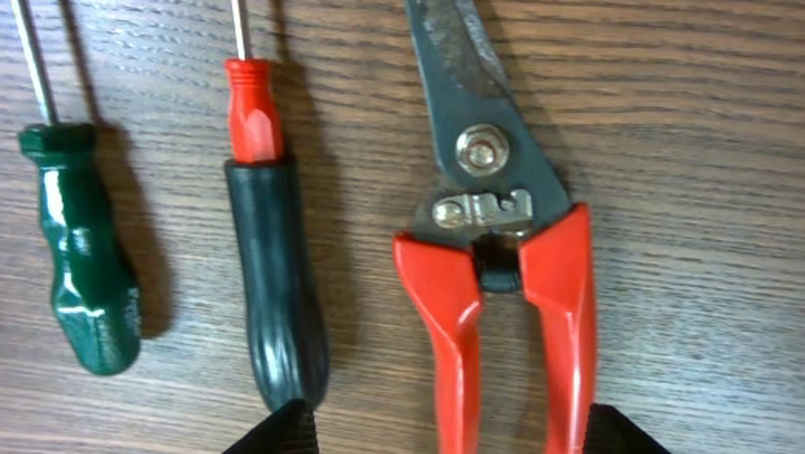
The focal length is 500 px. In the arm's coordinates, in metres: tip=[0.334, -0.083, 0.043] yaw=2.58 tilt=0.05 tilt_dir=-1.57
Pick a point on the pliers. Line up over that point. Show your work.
Pliers: at (496, 237)
Going straight down, the gripper lands at: (453, 319)
Error right in the picture ≈ 0.011 m
Error up in the picture ≈ 0.020 m
Picture right, in the arm's axes = (cos(yaw), sin(yaw)) = (cos(2.58), sin(2.58)) = (-0.846, 0.533)
Picture up, in the arm's axes = (-sin(yaw), cos(yaw)) = (-0.533, -0.846)
Move = error right × picture right + error up × picture up = 0.011 × (-0.846, 0.533) + 0.020 × (-0.533, -0.846) = (-0.020, -0.011) m
Target = tip + move = (0.334, -0.083) + (-0.020, -0.011) = (0.314, -0.094) m
Length of the move = √((-0.020)² + (-0.011)²) = 0.023 m
Lined up to begin with (within 0.02 m)? 0.023 ≥ 0.02, so no
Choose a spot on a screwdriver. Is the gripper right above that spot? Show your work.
Screwdriver: at (287, 333)
Going straight down, the gripper lands at: (453, 319)
Error right in the picture ≈ -0.045 m
Error up in the picture ≈ -0.004 m
Picture right, in the arm's axes = (cos(yaw), sin(yaw)) = (cos(2.58), sin(2.58)) = (-0.846, 0.533)
Picture up, in the arm's axes = (-sin(yaw), cos(yaw)) = (-0.533, -0.846)
Move = error right × picture right + error up × picture up = -0.045 × (-0.846, 0.533) + (-0.004) × (-0.533, -0.846) = (0.040, -0.021) m
Target = tip + move = (0.334, -0.083) + (0.040, -0.021) = (0.374, -0.104) m
Length of the move = √(0.040² + (-0.021)²) = 0.045 m
Lined up (within 0.02 m)? 0.045 ≥ 0.02, so no
